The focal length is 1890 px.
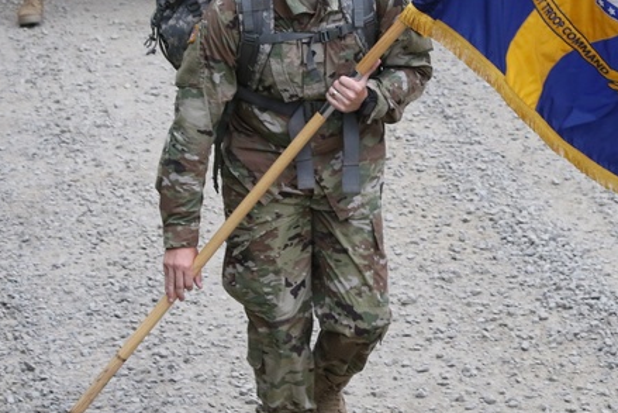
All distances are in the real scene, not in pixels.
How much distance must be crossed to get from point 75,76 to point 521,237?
10.1 ft

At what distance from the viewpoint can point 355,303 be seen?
19.9ft

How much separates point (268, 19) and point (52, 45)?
16.9 feet

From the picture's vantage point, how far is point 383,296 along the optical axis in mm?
6120

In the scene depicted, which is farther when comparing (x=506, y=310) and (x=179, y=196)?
(x=506, y=310)

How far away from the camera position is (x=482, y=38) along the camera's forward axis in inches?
235

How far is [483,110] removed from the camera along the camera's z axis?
9.76m

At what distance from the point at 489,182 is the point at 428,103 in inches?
43.8

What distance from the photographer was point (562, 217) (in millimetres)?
8474

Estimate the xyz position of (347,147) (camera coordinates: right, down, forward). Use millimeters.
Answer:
(119, -185, 5893)

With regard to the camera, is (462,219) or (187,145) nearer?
(187,145)

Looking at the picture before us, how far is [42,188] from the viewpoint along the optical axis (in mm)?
8874

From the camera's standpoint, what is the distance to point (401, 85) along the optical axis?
5.87 meters

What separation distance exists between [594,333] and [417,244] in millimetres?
1094

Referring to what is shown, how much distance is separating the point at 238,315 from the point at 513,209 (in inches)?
61.0

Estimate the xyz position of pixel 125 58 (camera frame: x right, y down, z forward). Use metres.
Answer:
(-1.02, -0.82, 10.49)

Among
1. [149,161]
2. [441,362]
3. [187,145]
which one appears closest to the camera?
[187,145]

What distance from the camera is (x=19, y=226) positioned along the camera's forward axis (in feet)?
27.9

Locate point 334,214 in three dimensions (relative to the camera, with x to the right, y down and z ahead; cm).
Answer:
(8, 3, 602)

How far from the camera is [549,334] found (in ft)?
24.4

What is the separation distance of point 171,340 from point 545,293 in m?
1.55

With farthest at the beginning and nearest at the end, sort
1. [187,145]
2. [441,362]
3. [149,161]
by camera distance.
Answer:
[149,161]
[441,362]
[187,145]

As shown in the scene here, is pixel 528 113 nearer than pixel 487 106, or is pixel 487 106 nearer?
pixel 528 113
